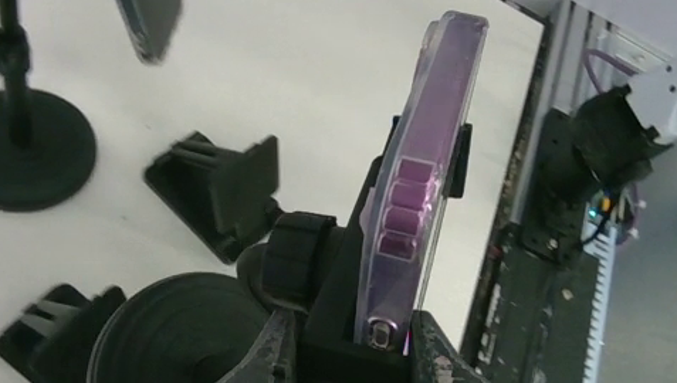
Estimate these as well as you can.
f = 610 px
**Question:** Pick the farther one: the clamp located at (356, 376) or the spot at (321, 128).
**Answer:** The spot at (321, 128).

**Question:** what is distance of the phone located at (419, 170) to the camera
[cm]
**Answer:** 10.7 centimeters.

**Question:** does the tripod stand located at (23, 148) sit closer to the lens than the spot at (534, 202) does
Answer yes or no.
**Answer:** Yes.

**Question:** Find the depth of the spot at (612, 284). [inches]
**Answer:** 25.4 inches.

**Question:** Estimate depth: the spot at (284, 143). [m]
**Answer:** 0.604 meters.

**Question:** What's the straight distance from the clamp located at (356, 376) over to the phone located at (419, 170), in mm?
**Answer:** 44 millimeters.

